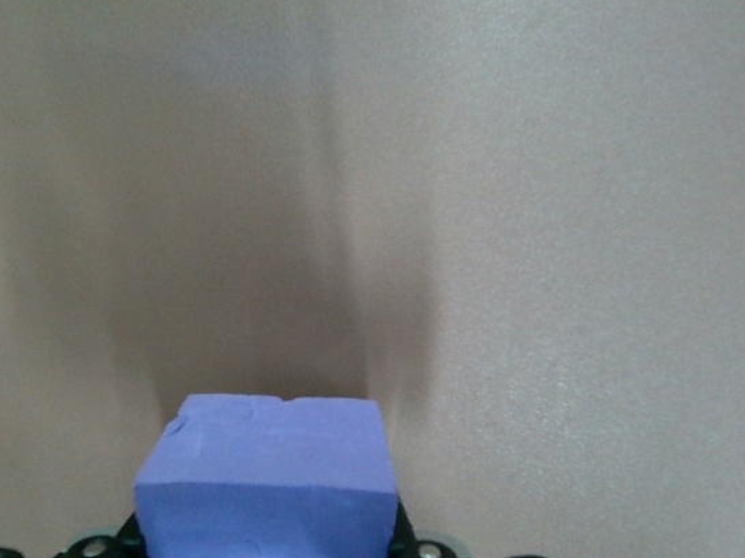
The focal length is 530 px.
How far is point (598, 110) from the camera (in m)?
0.15
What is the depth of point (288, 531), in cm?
11.5
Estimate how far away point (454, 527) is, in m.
0.18
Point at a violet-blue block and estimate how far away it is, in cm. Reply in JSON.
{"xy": [268, 496], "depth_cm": 11.4}
